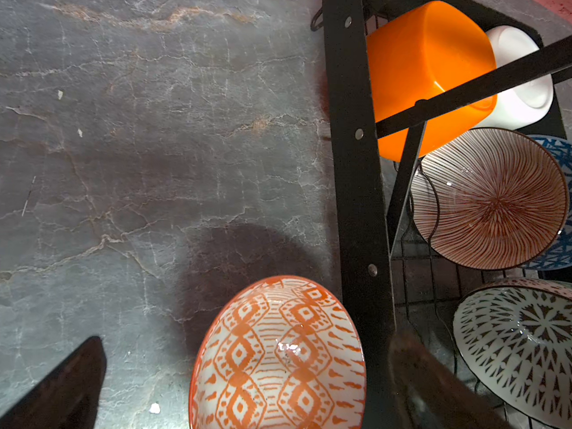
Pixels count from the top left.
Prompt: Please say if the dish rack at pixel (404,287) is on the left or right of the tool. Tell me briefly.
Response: That's right.

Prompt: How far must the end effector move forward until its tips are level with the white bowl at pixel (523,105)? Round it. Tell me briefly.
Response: Still 23 centimetres.

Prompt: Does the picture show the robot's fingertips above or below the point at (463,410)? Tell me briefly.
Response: In the picture, the robot's fingertips are above the point at (463,410).

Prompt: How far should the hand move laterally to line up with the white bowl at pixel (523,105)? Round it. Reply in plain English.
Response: Roughly 27 centimetres to the right for the white bowl at pixel (523,105).

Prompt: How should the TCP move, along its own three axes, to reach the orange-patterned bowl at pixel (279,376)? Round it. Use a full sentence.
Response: Go 2 centimetres to the right, 13 centimetres down and 7 centimetres forward.

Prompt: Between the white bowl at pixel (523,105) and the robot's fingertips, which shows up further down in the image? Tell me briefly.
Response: In the image, the robot's fingertips appear further down.

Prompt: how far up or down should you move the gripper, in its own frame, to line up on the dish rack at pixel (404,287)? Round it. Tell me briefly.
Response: The gripper should go 11 centimetres down.

